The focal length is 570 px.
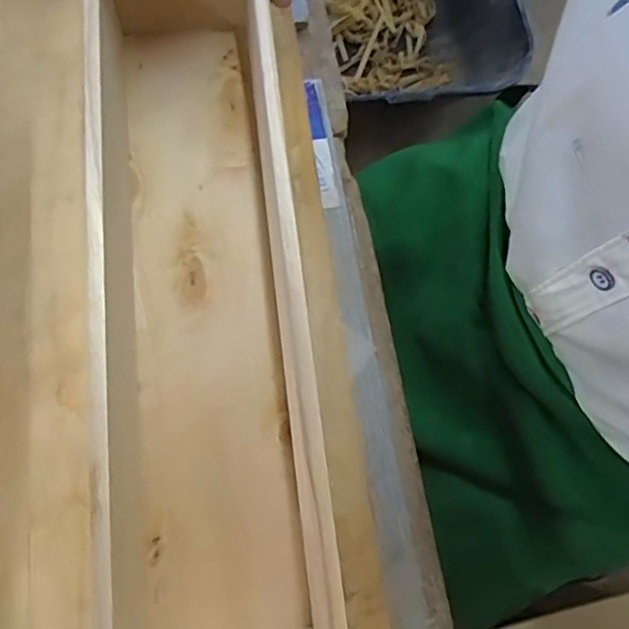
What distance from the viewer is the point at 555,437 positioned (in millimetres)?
412

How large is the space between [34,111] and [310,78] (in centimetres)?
19.7

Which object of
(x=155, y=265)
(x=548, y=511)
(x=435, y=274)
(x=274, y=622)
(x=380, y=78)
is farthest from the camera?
(x=380, y=78)

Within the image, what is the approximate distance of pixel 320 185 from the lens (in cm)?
39.3

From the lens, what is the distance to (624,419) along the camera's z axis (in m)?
0.31

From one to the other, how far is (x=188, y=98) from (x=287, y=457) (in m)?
0.24

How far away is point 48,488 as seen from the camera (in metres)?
0.32

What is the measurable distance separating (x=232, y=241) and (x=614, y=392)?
9.00 inches

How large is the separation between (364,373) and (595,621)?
423 mm

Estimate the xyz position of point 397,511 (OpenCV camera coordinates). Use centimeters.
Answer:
(4.8, 11.5, 35.5)

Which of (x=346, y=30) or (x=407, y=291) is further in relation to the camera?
(x=346, y=30)

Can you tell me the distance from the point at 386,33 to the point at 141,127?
102.8cm

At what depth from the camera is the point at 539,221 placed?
313 mm

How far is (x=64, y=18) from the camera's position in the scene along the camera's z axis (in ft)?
1.30

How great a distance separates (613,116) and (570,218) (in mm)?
55

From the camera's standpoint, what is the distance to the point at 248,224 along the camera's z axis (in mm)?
364

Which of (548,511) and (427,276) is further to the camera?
(427,276)

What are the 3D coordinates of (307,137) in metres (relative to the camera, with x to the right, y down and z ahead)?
(-0.006, -0.125, 0.394)

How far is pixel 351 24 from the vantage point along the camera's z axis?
1.20 meters

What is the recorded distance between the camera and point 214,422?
33.2cm

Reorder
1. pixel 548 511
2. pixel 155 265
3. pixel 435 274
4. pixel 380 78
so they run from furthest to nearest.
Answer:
pixel 380 78
pixel 435 274
pixel 548 511
pixel 155 265

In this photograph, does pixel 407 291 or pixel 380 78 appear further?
pixel 380 78

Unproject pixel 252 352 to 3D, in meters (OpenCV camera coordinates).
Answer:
(-0.038, 0.022, 0.347)
